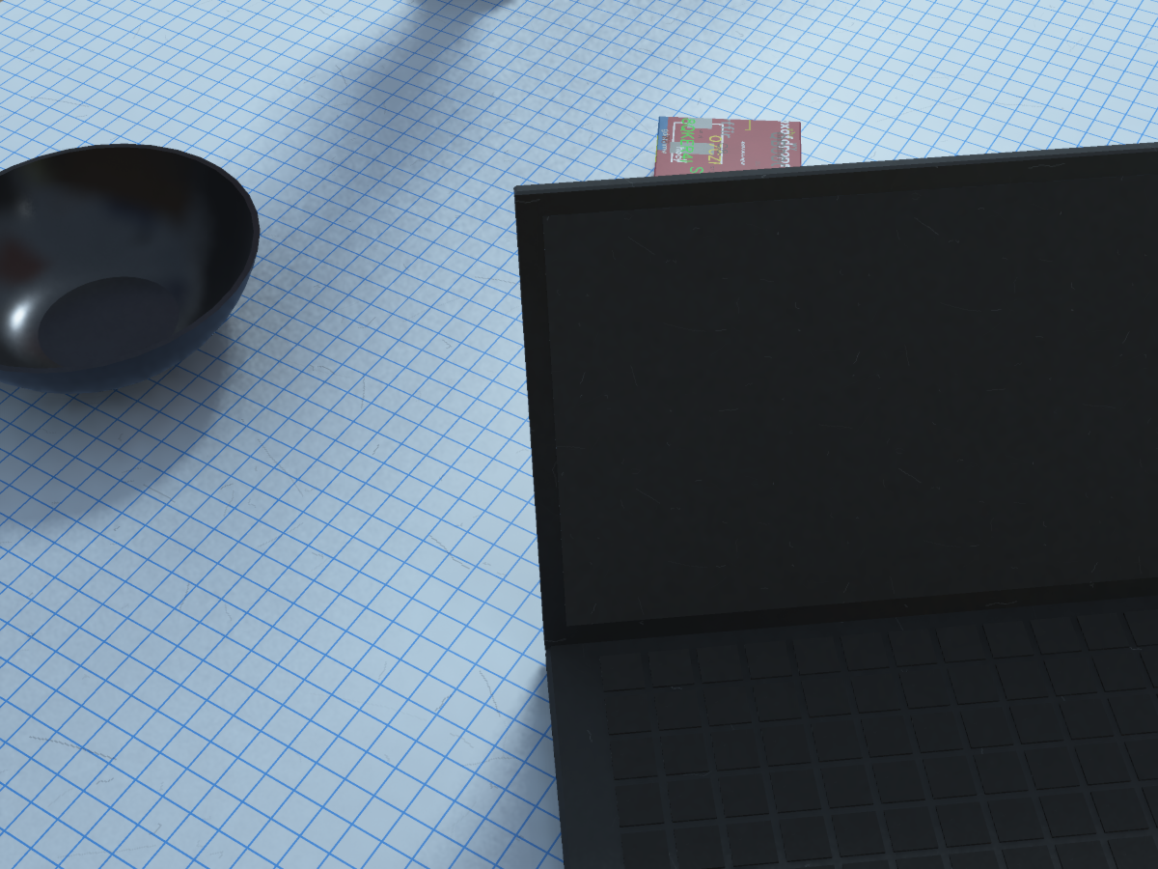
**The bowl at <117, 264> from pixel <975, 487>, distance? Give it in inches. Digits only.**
17.3

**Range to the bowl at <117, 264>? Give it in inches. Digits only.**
30.0

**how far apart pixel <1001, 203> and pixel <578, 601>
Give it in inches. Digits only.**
8.5

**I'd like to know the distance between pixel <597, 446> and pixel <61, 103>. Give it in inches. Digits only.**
18.8

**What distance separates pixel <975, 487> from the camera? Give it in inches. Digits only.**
22.6

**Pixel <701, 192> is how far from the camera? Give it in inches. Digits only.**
20.2

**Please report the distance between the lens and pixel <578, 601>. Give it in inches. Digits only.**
23.0

